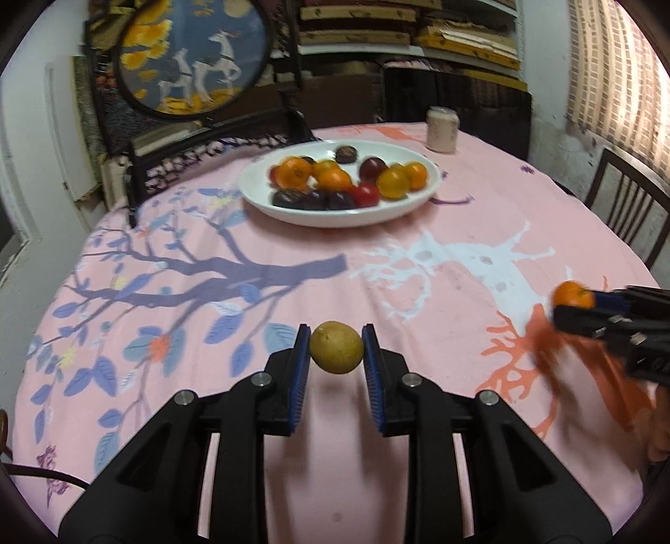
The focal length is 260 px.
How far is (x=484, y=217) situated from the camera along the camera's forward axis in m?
0.273

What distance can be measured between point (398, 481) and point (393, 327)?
10.5cm

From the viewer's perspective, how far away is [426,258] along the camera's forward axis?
22.5 cm

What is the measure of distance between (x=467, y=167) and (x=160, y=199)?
0.554 metres

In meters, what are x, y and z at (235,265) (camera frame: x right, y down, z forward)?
(-0.094, 0.001, 0.230)

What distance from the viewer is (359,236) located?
25.3cm

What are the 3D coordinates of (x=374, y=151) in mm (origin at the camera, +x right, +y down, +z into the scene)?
(65, -188, 392)

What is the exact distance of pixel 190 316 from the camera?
0.187 metres

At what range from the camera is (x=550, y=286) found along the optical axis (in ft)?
0.602

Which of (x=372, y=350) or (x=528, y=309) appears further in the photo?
(x=528, y=309)

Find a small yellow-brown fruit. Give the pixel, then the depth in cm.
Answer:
(336, 346), 10.5 cm

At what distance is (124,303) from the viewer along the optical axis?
0.661 feet

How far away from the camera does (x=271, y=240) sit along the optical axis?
0.255 m

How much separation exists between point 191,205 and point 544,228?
1.623 ft

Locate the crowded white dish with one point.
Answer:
[431,178]

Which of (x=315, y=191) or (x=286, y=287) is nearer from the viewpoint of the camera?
(x=286, y=287)

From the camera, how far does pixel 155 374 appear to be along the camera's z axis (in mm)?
146

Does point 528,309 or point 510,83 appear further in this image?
point 510,83

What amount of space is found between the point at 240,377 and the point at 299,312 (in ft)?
0.215
